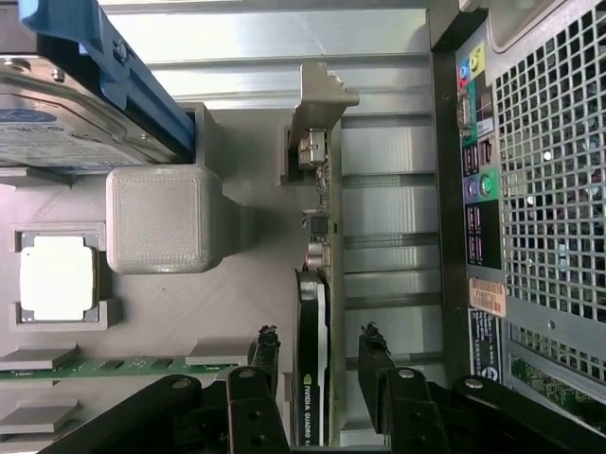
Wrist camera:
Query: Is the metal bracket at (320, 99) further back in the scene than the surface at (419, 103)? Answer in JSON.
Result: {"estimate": false}
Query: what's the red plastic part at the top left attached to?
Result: it's blue, not red, and it's on a hard drive
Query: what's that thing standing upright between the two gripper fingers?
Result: it's a graphics card, seen edge-on.
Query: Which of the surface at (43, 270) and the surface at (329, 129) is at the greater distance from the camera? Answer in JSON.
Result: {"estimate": "surface at (43, 270)"}
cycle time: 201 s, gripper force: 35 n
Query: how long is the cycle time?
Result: the cycle time is 201 s.
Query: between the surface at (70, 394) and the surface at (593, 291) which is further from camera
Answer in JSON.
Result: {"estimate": "surface at (70, 394)"}
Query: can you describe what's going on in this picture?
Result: a robot gripper is reaching down around a graphics card standing on edge in a grey fixture. a hard drive with a blue holder, a grey rounded block and a processor chip sit on the left. on the right there's a metal computer case with a mesh panel and colourful ports.
